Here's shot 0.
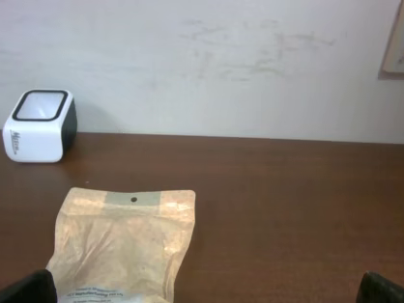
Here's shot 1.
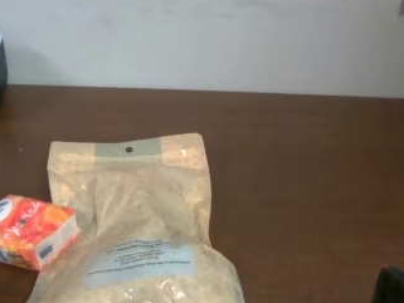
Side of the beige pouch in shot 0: left.
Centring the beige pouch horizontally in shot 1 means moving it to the right.
